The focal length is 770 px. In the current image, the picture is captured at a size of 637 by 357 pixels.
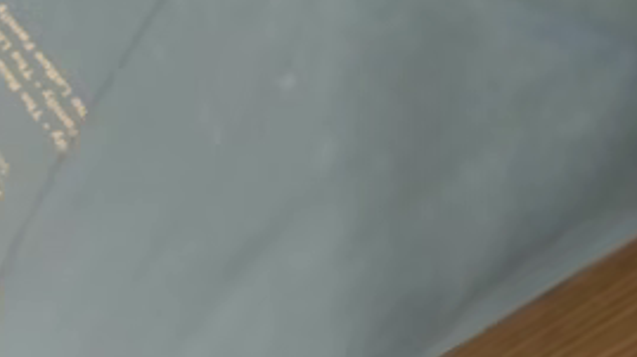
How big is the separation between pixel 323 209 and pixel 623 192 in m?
0.092

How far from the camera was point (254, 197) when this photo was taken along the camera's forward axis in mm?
277

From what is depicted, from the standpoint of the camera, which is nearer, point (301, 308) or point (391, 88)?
point (391, 88)

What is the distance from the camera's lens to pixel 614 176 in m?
0.248

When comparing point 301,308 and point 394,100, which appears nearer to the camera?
point 394,100

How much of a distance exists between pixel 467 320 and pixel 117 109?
0.145 meters

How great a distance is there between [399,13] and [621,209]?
9.0 centimetres

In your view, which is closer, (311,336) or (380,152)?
(380,152)

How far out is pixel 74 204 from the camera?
296 mm

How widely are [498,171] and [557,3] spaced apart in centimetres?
5.3

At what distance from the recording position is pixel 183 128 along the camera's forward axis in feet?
0.910

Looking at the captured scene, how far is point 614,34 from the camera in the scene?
0.238 meters

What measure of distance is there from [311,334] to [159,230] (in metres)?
0.069

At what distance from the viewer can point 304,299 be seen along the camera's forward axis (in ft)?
0.926

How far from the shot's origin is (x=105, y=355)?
1.018ft

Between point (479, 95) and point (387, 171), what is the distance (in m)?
0.038

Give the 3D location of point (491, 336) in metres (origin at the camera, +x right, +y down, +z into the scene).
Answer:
(0.056, 0.053, 0.269)

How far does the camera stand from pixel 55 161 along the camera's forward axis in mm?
294

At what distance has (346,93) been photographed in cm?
26.0

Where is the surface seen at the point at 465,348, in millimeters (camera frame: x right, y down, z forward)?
(49, 58, 272)

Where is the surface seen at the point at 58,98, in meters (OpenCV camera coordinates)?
(-0.101, -0.031, 0.287)
